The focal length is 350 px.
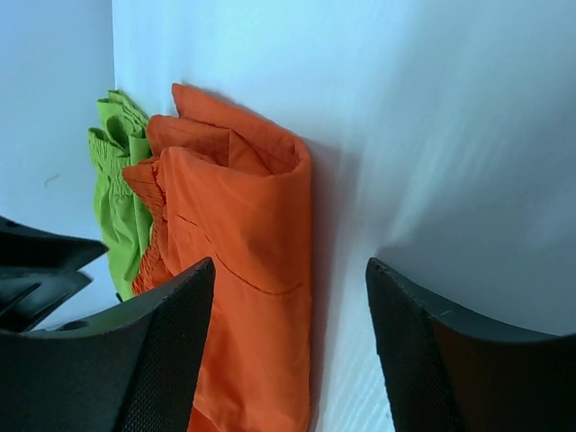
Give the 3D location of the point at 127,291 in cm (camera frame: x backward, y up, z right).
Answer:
(-47.3, -9.7, -23.2)

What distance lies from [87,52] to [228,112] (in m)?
0.54

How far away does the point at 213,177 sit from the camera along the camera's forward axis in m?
0.20

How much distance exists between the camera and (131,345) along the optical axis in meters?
0.08

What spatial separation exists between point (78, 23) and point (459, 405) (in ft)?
2.47

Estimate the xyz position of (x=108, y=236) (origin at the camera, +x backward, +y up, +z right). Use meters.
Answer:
(-0.518, -0.025, -0.283)

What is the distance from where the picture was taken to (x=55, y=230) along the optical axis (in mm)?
734

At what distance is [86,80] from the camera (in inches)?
24.92

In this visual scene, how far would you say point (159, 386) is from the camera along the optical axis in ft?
0.33

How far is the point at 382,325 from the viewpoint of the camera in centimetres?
12.9

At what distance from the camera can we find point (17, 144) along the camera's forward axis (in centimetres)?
62.0

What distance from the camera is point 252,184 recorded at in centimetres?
17.3

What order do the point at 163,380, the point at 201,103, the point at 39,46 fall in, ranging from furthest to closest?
the point at 39,46 → the point at 201,103 → the point at 163,380

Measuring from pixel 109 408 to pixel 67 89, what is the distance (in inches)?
28.21

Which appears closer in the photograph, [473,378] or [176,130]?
[473,378]

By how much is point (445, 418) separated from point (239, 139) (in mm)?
192

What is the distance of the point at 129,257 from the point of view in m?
0.46

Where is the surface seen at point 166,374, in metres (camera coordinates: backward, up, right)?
(-0.103, -0.046, -0.039)

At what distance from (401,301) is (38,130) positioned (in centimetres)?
75.0

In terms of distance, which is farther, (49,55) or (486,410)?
(49,55)

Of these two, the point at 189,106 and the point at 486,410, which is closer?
the point at 486,410

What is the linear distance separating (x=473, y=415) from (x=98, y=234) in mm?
881

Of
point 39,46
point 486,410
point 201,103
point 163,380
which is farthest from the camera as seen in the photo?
point 39,46
